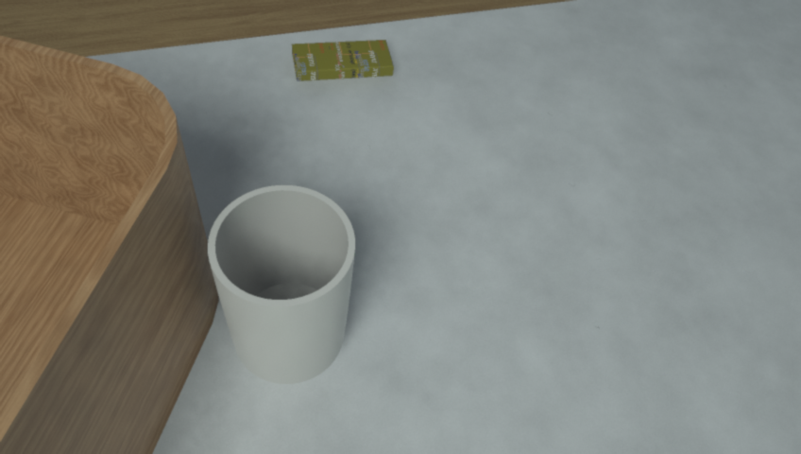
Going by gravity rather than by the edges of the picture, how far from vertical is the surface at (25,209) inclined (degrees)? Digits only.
90

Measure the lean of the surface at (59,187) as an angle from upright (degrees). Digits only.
0

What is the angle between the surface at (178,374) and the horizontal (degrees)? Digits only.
90

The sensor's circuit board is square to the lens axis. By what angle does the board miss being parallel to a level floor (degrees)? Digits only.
36

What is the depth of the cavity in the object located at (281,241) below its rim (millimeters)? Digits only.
92

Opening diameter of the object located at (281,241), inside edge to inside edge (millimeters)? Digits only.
63

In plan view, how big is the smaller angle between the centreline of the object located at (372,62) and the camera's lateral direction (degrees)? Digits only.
12

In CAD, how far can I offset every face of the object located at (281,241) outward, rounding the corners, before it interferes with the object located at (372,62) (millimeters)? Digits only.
187

